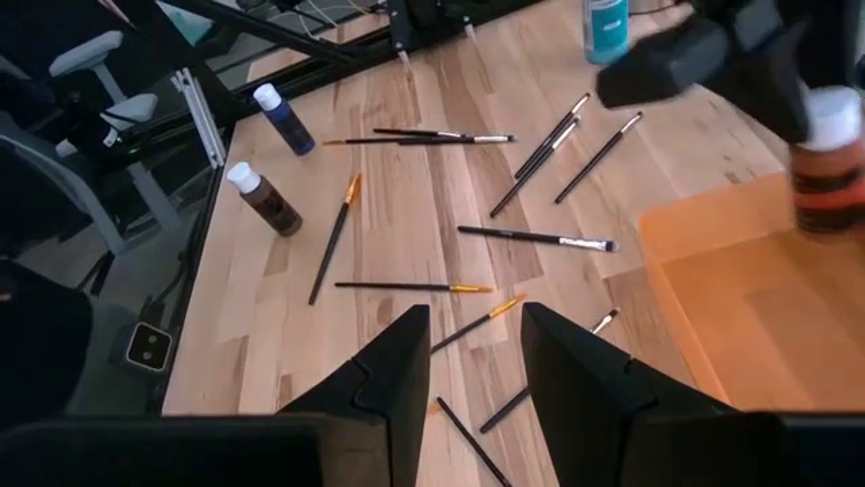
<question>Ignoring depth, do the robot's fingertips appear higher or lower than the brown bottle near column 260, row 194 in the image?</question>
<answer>Lower.</answer>
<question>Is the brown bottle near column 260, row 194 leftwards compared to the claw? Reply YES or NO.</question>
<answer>YES</answer>
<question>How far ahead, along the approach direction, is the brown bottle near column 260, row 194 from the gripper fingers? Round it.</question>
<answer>Roughly 36 cm.</answer>
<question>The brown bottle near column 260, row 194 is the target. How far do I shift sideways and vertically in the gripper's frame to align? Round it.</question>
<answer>Left by 20 cm and down by 6 cm.</answer>
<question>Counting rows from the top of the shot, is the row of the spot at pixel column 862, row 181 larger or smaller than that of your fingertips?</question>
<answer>Smaller.</answer>
